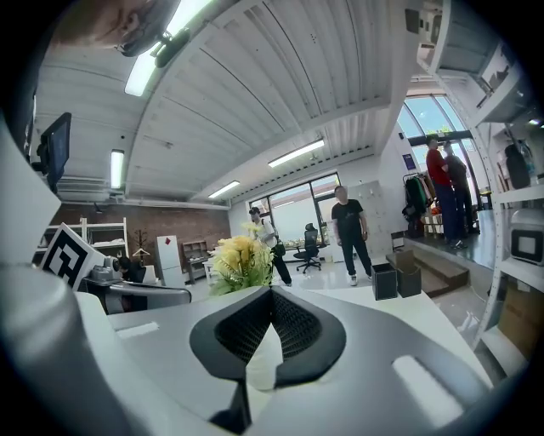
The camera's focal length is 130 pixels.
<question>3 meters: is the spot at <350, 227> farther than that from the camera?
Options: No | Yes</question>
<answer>No</answer>
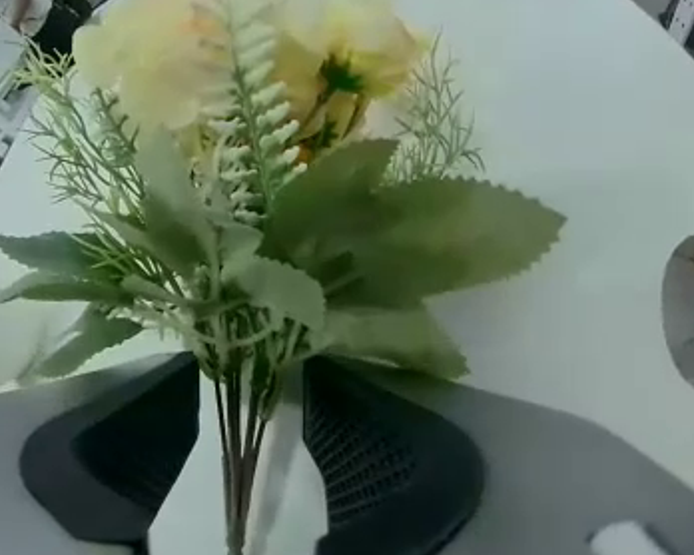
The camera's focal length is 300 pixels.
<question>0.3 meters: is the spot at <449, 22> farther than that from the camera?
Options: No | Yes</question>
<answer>No</answer>
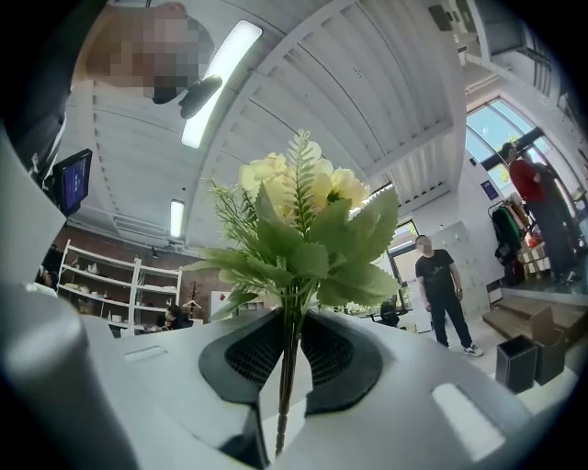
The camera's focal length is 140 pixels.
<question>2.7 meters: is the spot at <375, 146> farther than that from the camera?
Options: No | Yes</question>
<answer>No</answer>
